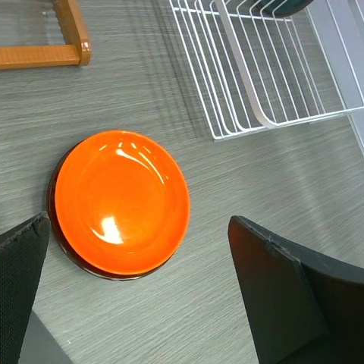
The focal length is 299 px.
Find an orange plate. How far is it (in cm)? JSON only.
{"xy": [121, 200], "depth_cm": 32.2}
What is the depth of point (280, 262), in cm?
9.6
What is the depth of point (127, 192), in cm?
32.8
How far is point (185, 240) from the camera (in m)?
0.365
